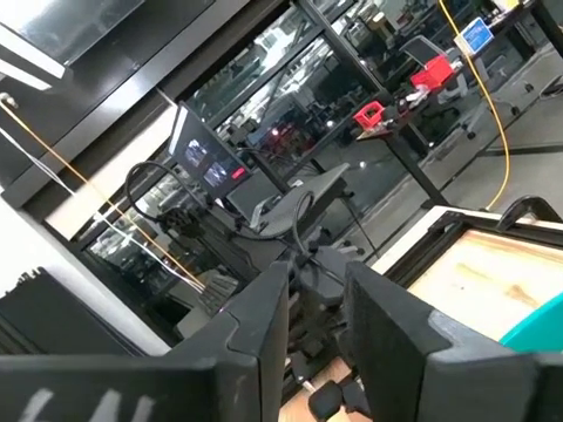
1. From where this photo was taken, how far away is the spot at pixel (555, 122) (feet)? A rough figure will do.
8
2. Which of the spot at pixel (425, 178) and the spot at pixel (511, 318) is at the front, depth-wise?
spot at pixel (511, 318)
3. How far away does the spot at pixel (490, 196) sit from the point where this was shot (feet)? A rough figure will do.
8
